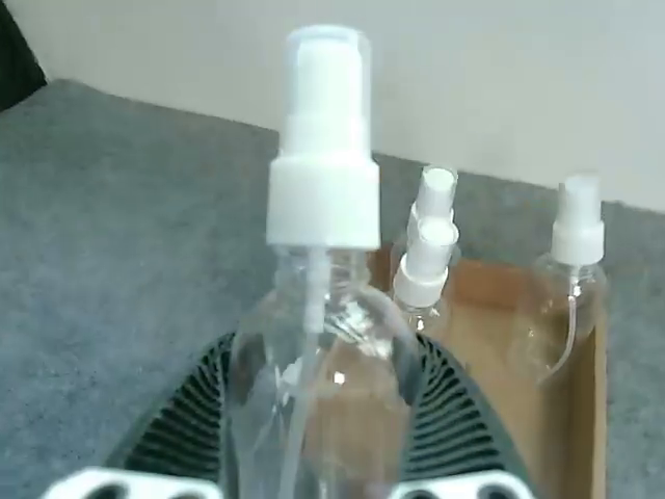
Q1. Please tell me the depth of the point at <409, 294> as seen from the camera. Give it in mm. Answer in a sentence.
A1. The camera is separated from the point at <409, 294> by 211 millimetres.

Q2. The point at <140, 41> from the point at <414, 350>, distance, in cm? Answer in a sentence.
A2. In the real scene, the point at <140, 41> and the point at <414, 350> are separated by 50.0 centimetres, point to point.

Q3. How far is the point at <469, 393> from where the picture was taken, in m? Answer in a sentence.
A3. The z-distance from the camera to the point at <469, 393> is 0.096 metres.

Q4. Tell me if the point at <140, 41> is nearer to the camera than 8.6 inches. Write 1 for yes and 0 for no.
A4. 0

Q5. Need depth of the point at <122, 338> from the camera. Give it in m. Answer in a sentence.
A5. Seen from the camera, the point at <122, 338> lies at a depth of 0.342 metres.

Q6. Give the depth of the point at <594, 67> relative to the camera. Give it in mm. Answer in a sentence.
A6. The distance from the camera to the point at <594, 67> is 324 millimetres.

